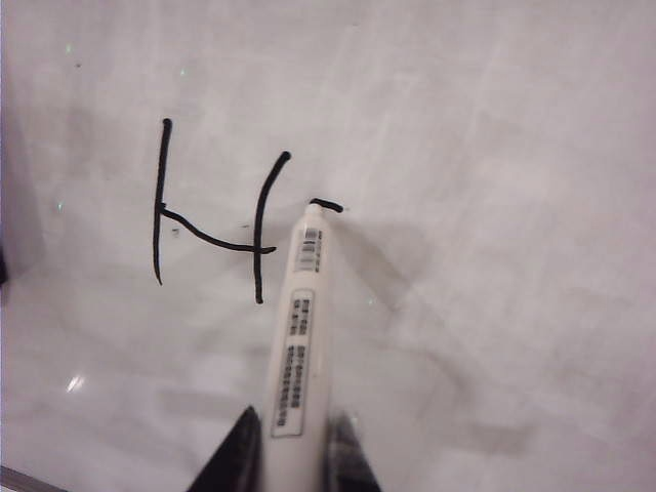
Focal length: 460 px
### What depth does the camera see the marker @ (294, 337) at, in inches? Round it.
The camera is 5 inches from the marker @ (294, 337).

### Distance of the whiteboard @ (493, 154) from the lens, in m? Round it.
0.16 meters from the camera.

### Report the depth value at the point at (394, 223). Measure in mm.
Roughly 184 millimeters.

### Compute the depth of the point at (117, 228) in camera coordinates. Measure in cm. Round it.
Around 21 centimeters.

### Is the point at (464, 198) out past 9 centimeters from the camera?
yes

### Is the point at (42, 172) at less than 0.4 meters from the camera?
yes

